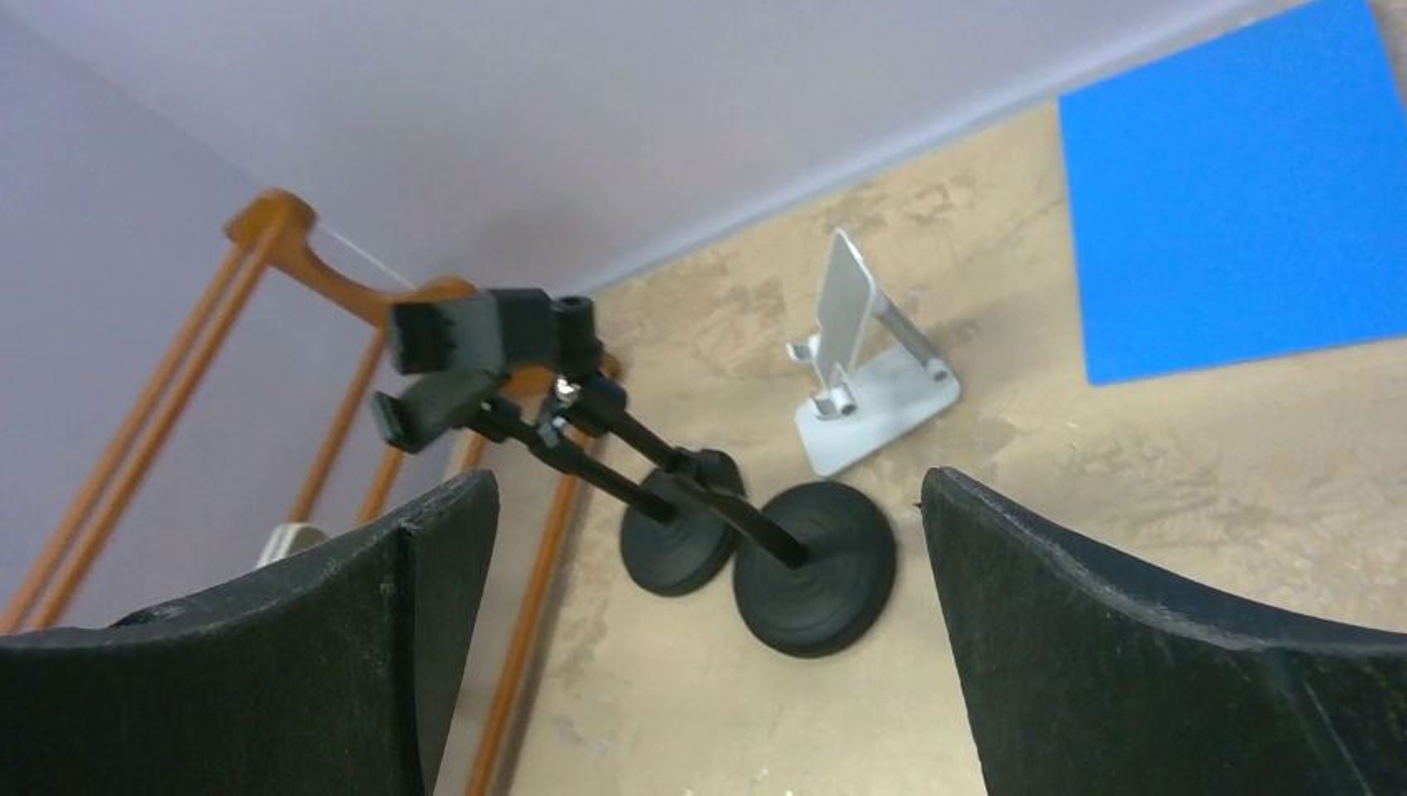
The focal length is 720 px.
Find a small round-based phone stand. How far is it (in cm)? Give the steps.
Pixel: (813, 604)
Edges: (772, 645), (861, 492)
Apparent size = sqrt((861 - 772)**2 + (645 - 492)**2) = 177 px
True size ~ 10.8 cm
Distance = focal length * true size / apparent size = 720 * 10.8 / 177 = 43.9 cm
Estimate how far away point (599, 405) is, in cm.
31.6
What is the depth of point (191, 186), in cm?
68.1
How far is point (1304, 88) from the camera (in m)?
0.396
